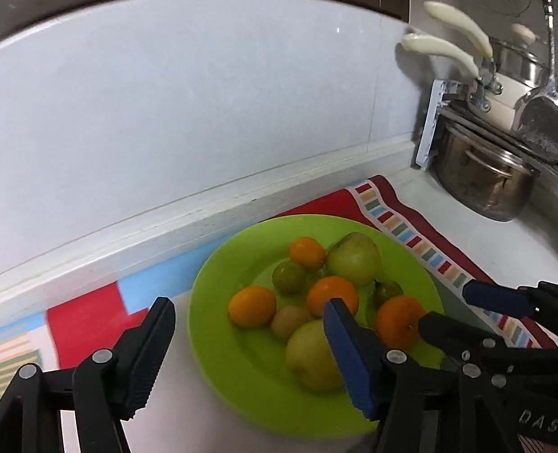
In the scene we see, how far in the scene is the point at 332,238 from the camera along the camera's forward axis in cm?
28.6

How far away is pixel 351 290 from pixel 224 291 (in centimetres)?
10.5

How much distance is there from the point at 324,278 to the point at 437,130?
0.36 m

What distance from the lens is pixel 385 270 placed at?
0.26 m

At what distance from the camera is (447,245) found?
0.30 meters

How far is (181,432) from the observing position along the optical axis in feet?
0.48

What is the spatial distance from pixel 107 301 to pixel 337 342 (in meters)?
0.21

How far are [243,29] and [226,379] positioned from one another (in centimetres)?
27.3

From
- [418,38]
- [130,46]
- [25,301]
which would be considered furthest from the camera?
[418,38]

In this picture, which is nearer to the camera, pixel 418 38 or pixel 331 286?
pixel 331 286

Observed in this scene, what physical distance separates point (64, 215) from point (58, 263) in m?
0.05

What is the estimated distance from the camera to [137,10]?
0.13m

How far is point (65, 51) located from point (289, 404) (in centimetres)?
28.9

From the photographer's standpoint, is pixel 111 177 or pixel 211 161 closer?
pixel 111 177

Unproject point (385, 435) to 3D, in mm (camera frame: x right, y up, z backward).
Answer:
(26, -47, -47)

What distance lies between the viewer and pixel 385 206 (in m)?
0.35

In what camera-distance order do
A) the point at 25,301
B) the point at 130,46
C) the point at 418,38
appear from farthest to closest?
1. the point at 418,38
2. the point at 25,301
3. the point at 130,46

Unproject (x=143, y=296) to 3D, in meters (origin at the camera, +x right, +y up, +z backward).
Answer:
(-0.122, -0.064, -0.225)

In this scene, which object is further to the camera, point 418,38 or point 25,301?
point 418,38

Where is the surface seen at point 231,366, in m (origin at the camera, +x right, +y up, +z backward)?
(-0.032, -0.100, -0.178)

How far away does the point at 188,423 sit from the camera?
0.501 ft

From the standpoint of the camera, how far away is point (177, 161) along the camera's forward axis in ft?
0.75

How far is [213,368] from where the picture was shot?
172 millimetres
